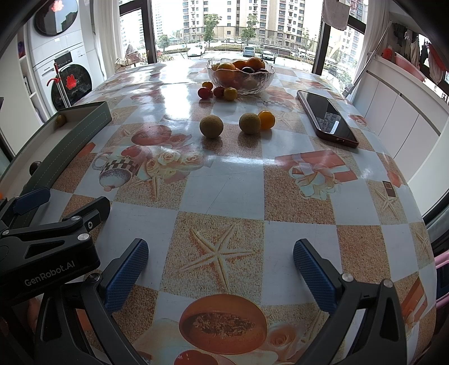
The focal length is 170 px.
so where's the dark phone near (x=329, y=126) relative to the camera? x, y, z please, in m, axes x right, y down, z forward. (0.159, -0.095, 0.200)
